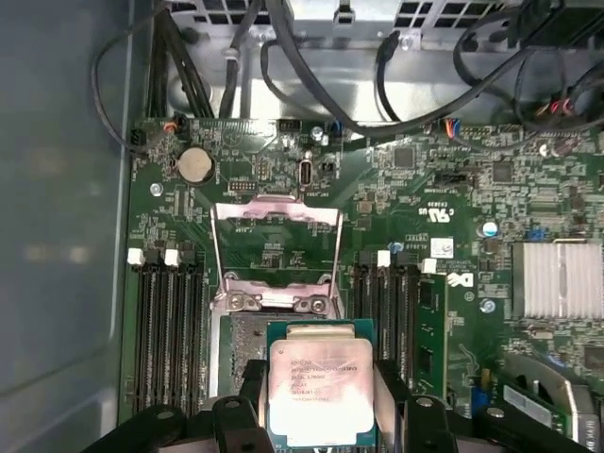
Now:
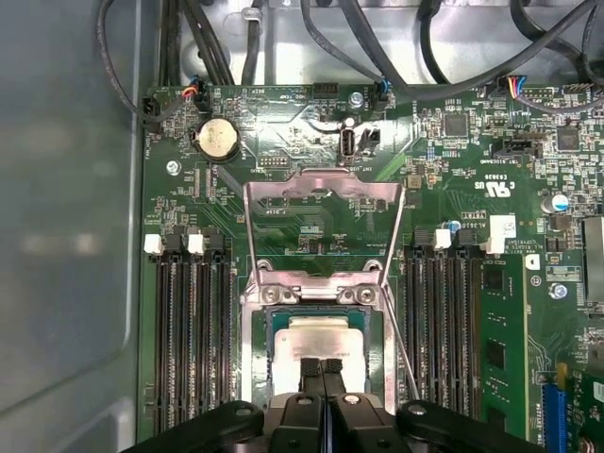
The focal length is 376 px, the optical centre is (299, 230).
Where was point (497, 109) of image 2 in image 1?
[441, 144]
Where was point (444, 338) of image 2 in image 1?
[387, 344]
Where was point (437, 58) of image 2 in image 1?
[389, 98]
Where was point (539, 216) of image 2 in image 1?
[474, 240]
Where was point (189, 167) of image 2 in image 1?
[170, 189]
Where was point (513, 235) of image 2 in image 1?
[451, 256]
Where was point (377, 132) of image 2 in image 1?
[331, 164]
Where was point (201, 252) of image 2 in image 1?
[176, 264]
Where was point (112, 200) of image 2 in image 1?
[101, 218]
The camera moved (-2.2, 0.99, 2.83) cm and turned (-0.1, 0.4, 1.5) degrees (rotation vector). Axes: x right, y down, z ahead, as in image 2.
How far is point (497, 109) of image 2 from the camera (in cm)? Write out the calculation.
Match in image 1: (441, 144)
Lens distortion: small
Without the rotation = (441, 144) rotated by (0.1, -0.4, -1.5) degrees = (436, 140)
Disparity in x = 436 - 497 = -61 px
Pixels from centre = 436 - 299 = 137 px
Depth = (focal length · move right - pixels from centre · move ahead) / disparity = (376 · (-2.2) - 137 · 2.83) / (-61) = (-827.2 - 387.71) / (-61) = -1214.91 / (-61) = 19.9 cm
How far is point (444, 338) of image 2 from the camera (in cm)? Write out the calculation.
Match in image 1: (387, 344)
Lens distortion: small
Without the rotation = (387, 344) rotated by (0.1, -0.4, -1.5) degrees = (387, 341)
Disparity in x = 387 - 444 = -57 px
Pixels from centre = 387 - 299 = 88 px
Depth = (focal length · move right - pixels from centre · move ahead) / disparity = (376 · (-2.2) - 88 · 2.83) / (-57) = (-827.2 - 249.04) / (-57) = -1076.24 / (-57) = 18.9 cm
